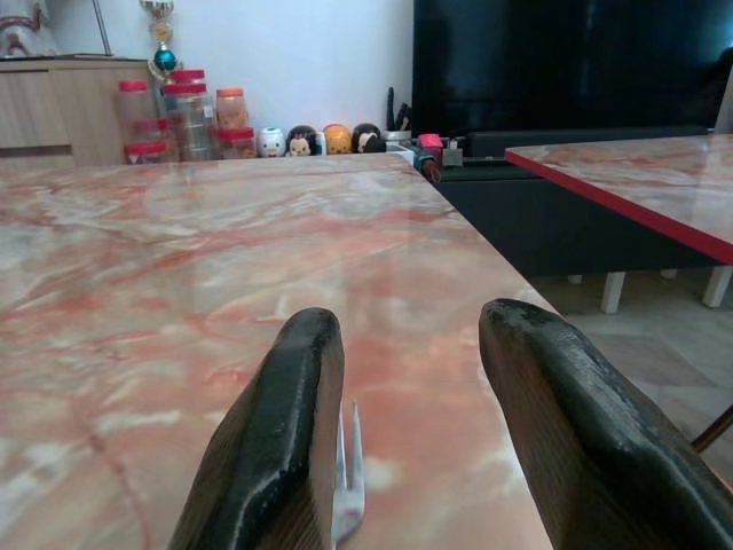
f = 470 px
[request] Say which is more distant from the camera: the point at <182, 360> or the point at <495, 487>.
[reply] the point at <182, 360>
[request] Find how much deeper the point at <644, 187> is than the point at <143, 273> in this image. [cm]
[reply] 18 cm
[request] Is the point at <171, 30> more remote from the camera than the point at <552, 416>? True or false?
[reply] true
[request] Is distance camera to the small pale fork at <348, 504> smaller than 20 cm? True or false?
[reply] true
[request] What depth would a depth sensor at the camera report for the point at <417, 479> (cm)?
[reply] 18 cm
